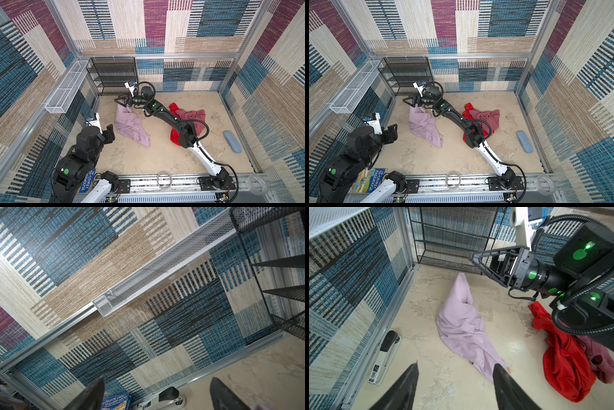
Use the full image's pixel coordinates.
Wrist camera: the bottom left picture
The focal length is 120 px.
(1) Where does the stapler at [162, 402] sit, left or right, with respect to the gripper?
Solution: right
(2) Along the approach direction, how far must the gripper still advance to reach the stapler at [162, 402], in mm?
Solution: ~171 millimeters
